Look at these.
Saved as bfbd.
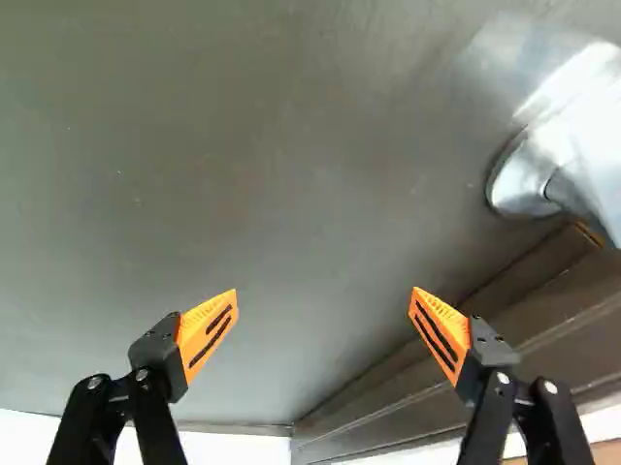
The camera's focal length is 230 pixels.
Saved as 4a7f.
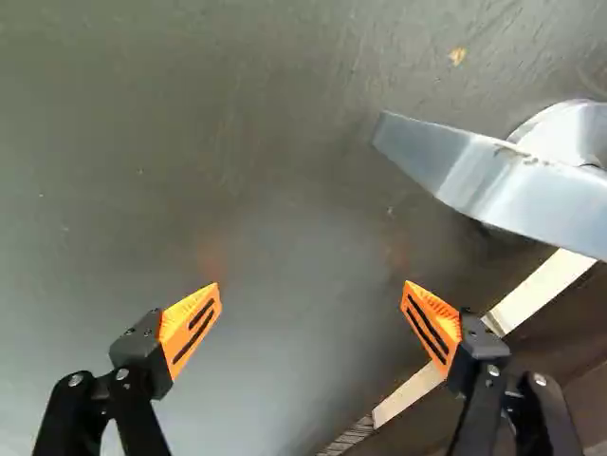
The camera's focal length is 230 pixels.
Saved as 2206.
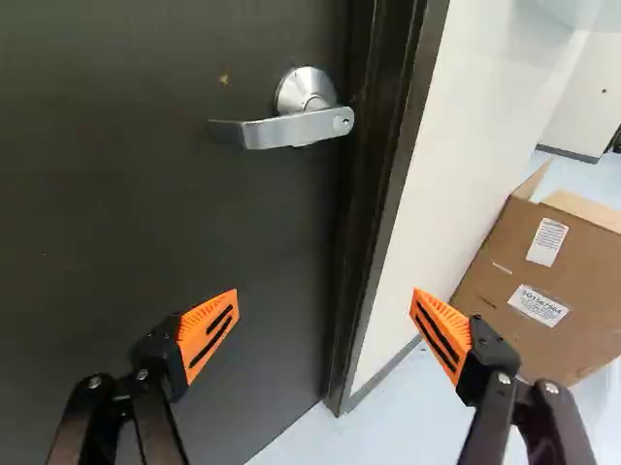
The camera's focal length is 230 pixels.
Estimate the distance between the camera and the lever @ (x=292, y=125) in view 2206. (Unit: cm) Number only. 20.7
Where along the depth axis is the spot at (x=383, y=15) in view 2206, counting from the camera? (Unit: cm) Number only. 23.6
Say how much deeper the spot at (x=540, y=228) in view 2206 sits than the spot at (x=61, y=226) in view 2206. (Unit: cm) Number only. 55.9
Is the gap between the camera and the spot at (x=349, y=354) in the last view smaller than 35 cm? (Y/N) N
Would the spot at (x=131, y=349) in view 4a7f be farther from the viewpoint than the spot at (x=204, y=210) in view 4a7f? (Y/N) N
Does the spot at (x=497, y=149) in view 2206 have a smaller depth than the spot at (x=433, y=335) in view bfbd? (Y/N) N
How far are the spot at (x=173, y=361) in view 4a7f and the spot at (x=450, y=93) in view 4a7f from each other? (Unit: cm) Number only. 20.3
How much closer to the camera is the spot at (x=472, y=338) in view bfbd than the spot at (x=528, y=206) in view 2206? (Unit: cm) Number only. 64.2
